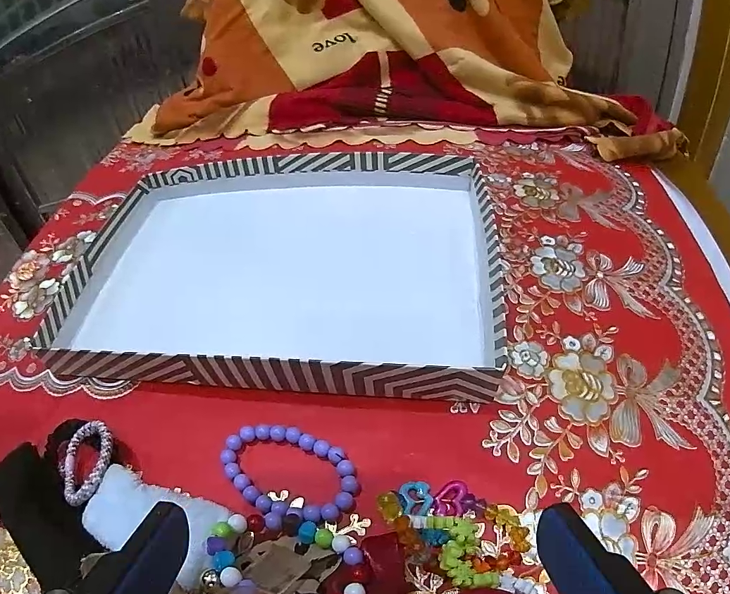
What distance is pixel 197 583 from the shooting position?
15.3cm

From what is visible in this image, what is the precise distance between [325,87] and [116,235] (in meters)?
0.34

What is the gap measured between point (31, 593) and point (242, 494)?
169 mm

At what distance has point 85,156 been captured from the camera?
2.933ft

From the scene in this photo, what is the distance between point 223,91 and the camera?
1.802 ft

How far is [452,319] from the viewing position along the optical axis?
0.934ft

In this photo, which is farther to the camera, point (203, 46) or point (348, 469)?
point (203, 46)

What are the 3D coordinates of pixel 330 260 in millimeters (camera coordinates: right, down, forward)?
(-26, -28, 332)

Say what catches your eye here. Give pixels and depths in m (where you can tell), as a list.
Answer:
- multicolour bead bracelet [282,564]
- clear coloured plastic chain [452,535]
- folded orange patterned quilt [388,13]: 0.492 m
- shallow tray [282,378]: 0.240 m
- purple bead bracelet [289,472]
- lilac woven bangle [89,461]

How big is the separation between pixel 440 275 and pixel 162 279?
0.22 metres

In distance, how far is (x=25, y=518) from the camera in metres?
0.17

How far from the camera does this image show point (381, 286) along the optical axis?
310mm

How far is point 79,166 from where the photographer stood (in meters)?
0.92

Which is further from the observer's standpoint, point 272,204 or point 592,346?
point 272,204

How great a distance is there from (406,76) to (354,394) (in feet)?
1.52

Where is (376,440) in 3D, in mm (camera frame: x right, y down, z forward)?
(7, 79, 231)

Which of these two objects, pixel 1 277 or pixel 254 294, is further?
pixel 1 277

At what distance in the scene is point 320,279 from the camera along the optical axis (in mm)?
319
